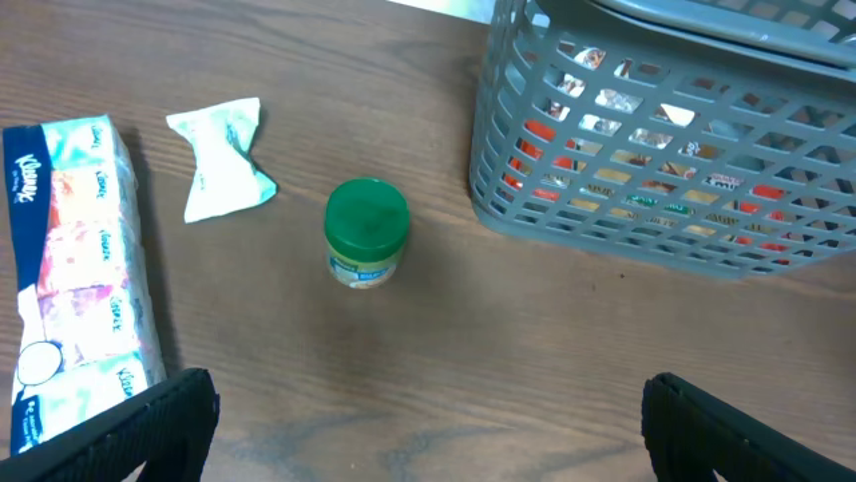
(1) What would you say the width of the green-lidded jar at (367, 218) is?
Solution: 0.06 m or so.
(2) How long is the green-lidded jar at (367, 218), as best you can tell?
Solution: I'd put the green-lidded jar at (367, 218) at 0.09 m.
